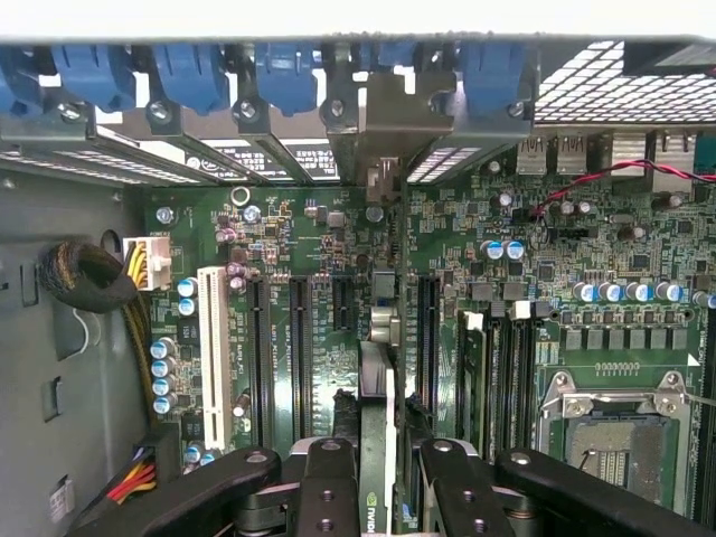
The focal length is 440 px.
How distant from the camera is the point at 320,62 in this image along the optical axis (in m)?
0.097

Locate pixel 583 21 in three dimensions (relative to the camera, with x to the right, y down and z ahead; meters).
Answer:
(0.031, -0.034, 0.059)

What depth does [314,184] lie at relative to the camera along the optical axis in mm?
207

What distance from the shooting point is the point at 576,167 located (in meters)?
0.193

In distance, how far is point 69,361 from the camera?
0.550ft

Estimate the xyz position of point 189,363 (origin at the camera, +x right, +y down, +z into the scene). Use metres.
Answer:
(-0.082, 0.044, 0.216)

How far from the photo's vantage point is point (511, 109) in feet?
0.325

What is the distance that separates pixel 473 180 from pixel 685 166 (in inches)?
3.35

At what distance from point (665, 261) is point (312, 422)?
190mm

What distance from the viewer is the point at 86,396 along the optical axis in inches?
6.97

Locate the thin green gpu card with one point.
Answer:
(378,446)

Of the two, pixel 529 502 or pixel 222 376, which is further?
pixel 222 376

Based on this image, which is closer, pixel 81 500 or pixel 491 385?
pixel 81 500

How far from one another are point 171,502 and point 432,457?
55 millimetres

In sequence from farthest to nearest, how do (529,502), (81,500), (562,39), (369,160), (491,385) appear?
(491,385)
(81,500)
(369,160)
(529,502)
(562,39)

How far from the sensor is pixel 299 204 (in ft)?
0.688

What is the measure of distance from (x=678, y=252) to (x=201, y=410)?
24.6 centimetres

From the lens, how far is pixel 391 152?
0.421ft
